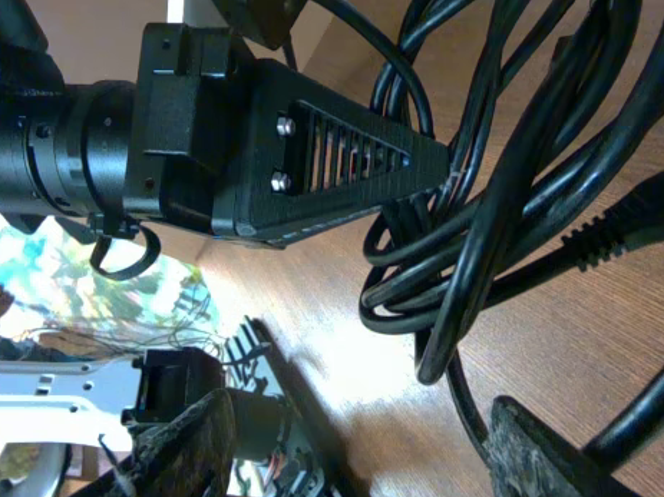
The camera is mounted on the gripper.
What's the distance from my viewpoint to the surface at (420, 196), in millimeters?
roughly 179 mm
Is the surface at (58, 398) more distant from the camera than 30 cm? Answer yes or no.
yes
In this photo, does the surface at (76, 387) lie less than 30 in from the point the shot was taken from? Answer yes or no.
yes
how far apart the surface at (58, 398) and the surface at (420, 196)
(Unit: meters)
roughly 0.328 m
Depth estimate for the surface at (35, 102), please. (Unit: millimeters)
roughly 183 mm
